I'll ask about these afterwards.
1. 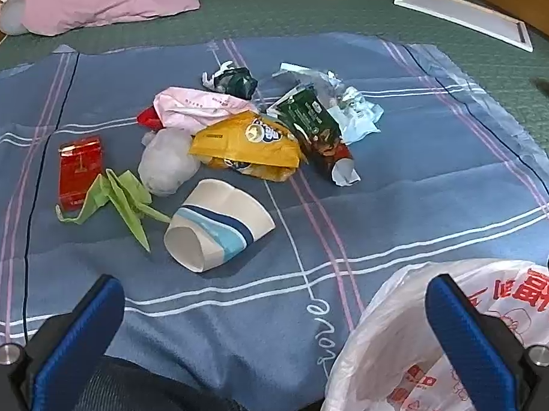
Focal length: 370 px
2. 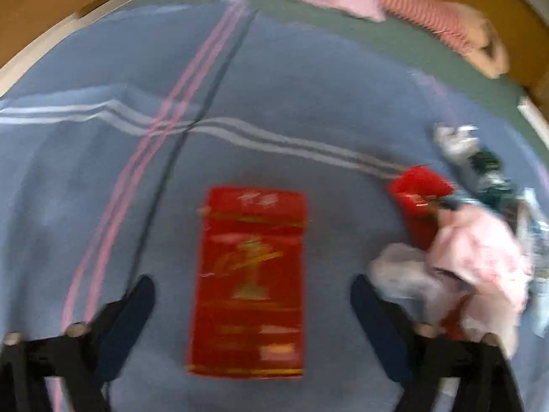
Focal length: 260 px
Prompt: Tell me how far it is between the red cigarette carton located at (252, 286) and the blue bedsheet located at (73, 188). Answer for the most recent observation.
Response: 148 mm

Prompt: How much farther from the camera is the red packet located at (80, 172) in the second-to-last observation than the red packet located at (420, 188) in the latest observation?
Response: 242 mm

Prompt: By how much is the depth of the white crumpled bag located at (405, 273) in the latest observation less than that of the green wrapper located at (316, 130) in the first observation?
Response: 315 mm

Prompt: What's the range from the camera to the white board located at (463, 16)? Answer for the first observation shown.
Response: 1078 mm

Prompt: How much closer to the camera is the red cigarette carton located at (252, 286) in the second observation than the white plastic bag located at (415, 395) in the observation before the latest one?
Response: 245 mm

